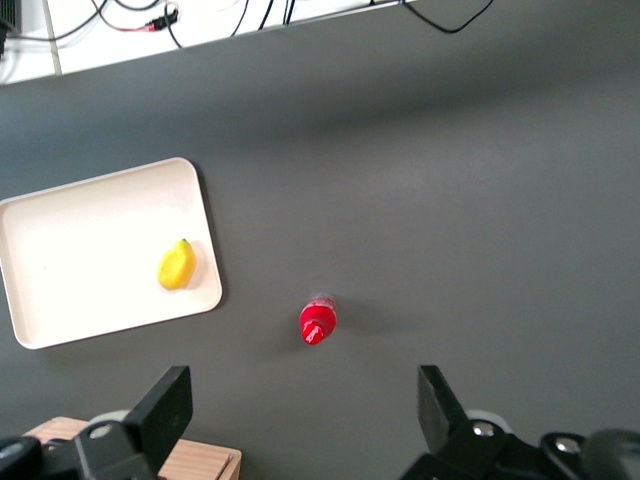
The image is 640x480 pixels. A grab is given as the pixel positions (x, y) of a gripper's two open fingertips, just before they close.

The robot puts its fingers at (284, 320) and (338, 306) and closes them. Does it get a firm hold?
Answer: No

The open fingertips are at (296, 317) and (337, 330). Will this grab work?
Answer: Yes

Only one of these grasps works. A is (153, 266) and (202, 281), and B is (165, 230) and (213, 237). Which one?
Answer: A

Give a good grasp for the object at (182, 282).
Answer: [[156, 258], [204, 271]]

